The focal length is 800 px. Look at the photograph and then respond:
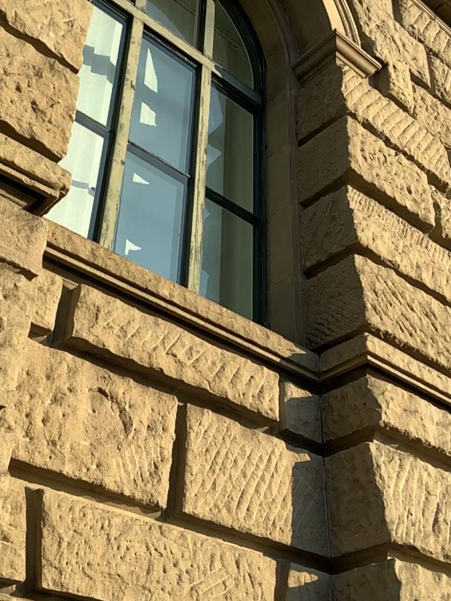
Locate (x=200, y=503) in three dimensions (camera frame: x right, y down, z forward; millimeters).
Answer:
(-95, 770, 3104)

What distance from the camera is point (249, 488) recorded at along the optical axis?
10.9ft

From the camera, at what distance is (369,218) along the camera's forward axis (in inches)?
171

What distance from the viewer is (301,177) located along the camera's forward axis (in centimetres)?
462

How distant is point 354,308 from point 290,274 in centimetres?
60

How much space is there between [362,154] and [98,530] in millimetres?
2743

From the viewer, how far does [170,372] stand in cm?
326

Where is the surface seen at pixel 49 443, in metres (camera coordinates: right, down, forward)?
(-0.60, 0.49, 2.78)

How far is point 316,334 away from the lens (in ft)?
13.0

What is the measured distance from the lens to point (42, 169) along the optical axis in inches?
111

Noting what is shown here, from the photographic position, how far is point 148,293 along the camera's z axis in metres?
3.39

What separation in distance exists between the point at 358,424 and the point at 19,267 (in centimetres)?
174

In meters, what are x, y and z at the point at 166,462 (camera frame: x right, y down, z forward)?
(-0.22, 0.61, 3.09)

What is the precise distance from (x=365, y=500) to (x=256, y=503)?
0.47 m

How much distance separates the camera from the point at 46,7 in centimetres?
321

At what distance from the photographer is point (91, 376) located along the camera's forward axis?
9.82 ft
